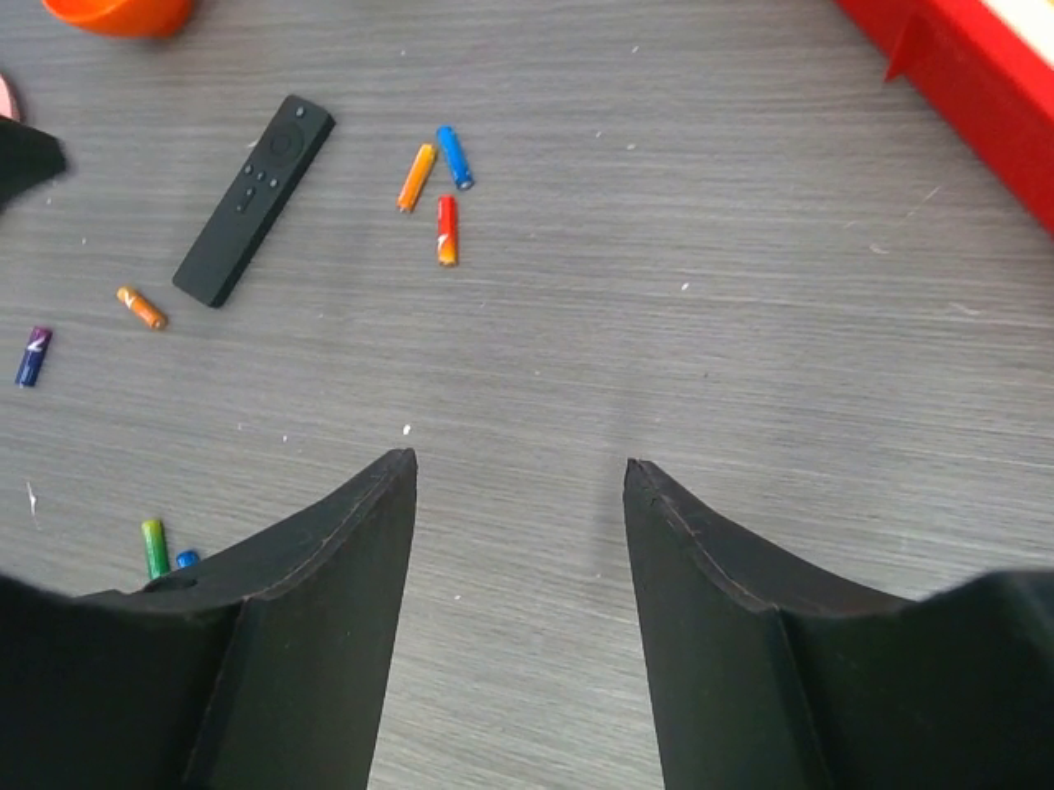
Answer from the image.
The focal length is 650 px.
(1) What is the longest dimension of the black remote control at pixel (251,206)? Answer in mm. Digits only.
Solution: 149
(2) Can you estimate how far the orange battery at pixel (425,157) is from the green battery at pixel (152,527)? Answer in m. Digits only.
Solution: 0.280
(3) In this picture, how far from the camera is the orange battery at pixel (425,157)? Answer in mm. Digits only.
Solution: 390
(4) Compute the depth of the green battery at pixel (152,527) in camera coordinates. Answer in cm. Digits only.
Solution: 39.0
